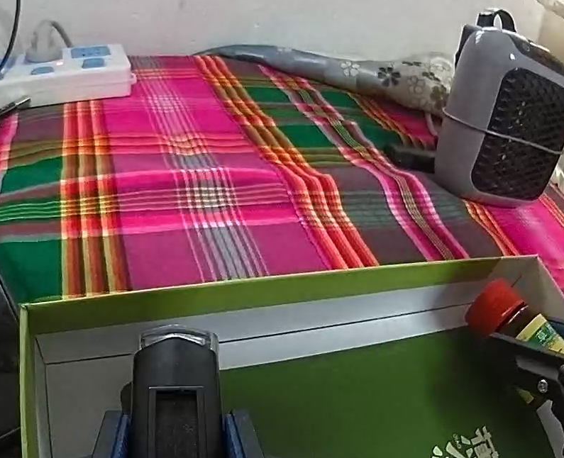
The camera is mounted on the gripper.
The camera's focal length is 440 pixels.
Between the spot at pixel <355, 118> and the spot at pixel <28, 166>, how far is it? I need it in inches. 10.8 inches.
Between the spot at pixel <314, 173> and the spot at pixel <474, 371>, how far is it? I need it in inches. 6.2 inches.
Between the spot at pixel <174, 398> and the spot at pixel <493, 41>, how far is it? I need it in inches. 11.3 inches.
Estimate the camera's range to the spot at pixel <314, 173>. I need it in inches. 11.3 inches.
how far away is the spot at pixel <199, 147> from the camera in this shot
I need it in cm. 28.5 centimeters.
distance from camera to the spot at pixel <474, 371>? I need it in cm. 18.6 centimeters.
